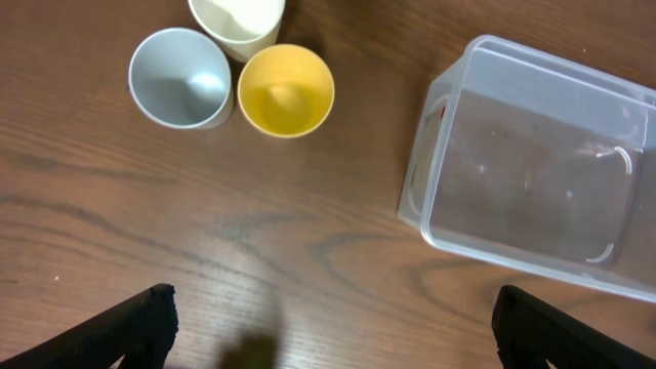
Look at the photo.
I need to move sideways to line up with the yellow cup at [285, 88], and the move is 4.6 cm left.
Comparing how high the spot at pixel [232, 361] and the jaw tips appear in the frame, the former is lower.
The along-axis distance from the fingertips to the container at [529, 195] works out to 27.4 cm.
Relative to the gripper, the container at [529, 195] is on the right.
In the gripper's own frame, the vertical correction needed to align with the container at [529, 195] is 11.0 cm down.
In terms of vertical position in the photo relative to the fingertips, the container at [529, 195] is further up.
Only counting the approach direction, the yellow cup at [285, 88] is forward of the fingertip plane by 27.8 cm.
